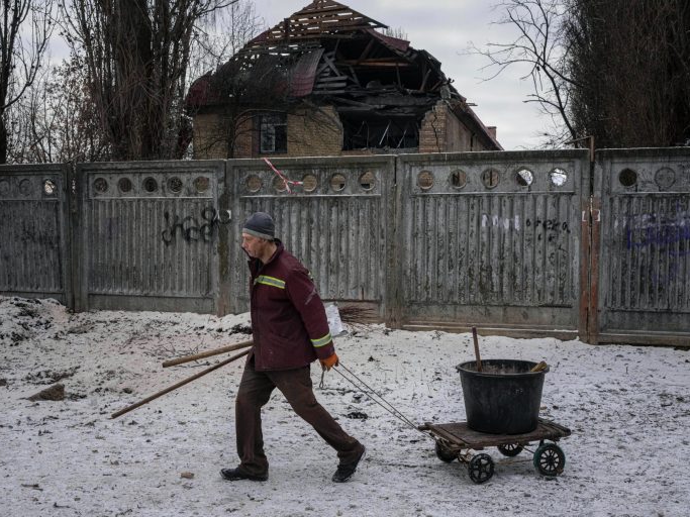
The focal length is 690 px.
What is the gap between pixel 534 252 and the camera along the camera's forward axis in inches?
320

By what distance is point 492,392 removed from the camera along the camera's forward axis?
466cm

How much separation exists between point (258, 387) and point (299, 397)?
0.32 m

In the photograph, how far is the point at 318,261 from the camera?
8.86m

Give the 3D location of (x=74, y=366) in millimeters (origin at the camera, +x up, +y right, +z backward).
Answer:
(-1230, -3097, -7868)

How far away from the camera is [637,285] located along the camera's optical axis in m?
7.86

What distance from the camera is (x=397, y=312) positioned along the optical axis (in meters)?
8.58

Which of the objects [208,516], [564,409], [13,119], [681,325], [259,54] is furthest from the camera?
[259,54]

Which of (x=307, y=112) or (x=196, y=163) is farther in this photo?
(x=307, y=112)

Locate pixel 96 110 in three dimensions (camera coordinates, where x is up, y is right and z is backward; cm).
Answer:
(243, -408, -1131)

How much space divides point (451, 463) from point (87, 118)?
923 centimetres

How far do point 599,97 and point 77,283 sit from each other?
1069 cm

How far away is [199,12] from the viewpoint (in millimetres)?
11860

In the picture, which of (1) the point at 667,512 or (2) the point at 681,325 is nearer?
(1) the point at 667,512

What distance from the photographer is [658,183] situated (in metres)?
7.79

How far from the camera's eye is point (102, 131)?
11287mm

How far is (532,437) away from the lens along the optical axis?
4.56m

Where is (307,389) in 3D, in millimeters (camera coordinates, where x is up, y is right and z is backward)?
(-863, -247, -4560)

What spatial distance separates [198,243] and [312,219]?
1.62 meters

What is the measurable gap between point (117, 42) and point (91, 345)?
538 cm

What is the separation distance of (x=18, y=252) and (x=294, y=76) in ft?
52.0

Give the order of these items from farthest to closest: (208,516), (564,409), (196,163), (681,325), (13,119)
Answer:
(13,119) > (196,163) > (681,325) > (564,409) > (208,516)
